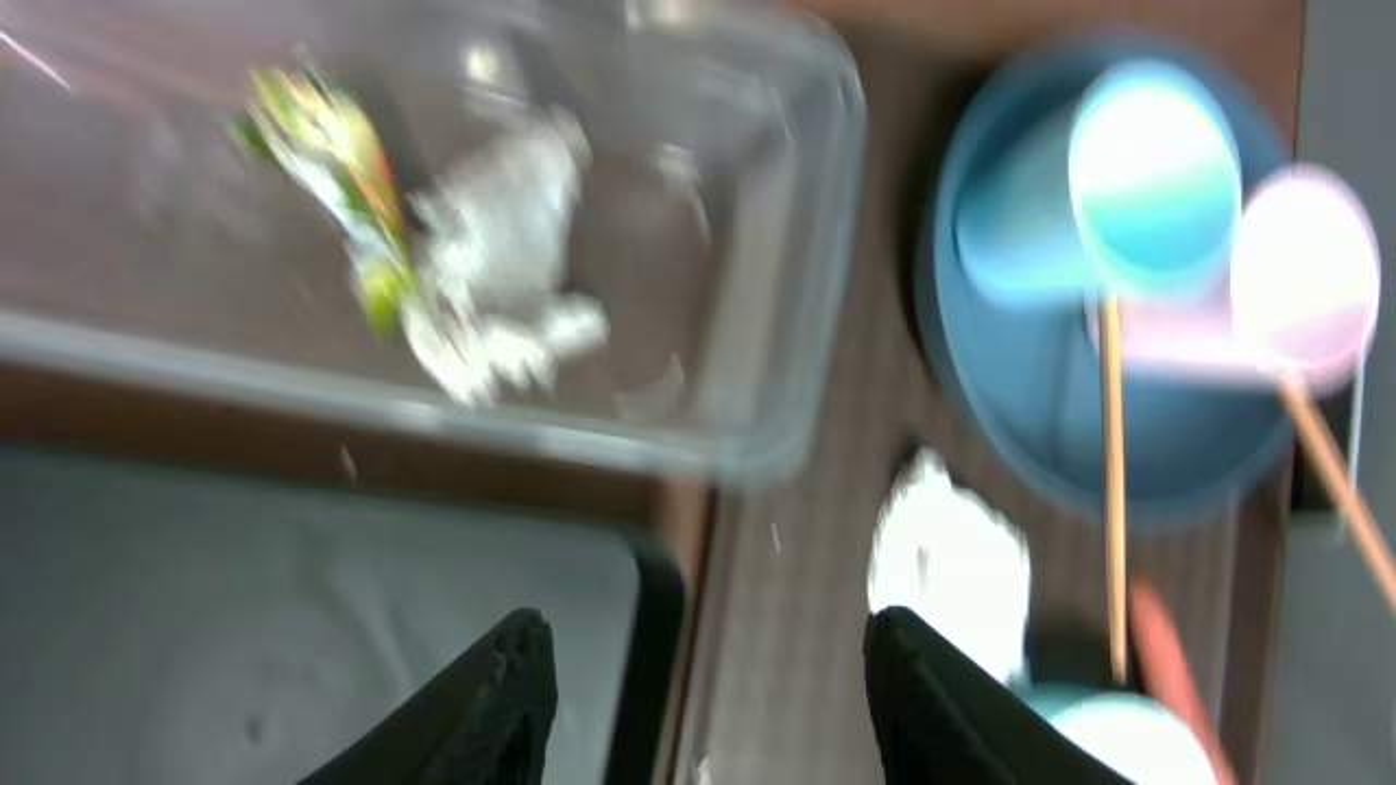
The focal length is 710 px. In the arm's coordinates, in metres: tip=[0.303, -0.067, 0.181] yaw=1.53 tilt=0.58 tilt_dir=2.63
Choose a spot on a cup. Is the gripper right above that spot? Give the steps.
Cup: pixel (1137, 238)
Where the gripper would land: (560, 506)
Offset right in the image ≈ 0.213 m
Offset up in the image ≈ 0.107 m
Image right, in the arm's axes = (cos(yaw), sin(yaw)) = (cos(1.53), sin(1.53)) = (0.041, 0.999)
Image up, in the arm's axes = (-sin(yaw), cos(yaw)) = (-0.999, 0.041)
Move = offset right * image right + offset up * image up = 0.213 * (0.041, 0.999) + 0.107 * (-0.999, 0.041) = (-0.098, 0.217) m
New position = tip + move = (0.303, -0.067) + (-0.098, 0.217) = (0.205, 0.150) m
Distance to move = sqrt((-0.098)^2 + 0.217^2) = 0.238 m
Lined up (within 0.02 m)? 0.238 >= 0.02, so no
